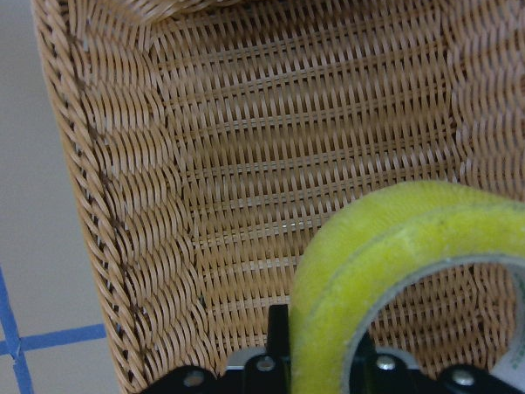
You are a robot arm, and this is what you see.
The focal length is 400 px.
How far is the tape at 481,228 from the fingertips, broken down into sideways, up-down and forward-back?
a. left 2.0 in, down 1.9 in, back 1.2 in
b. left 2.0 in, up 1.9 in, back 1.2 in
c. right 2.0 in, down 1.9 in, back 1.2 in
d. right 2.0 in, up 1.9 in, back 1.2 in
d
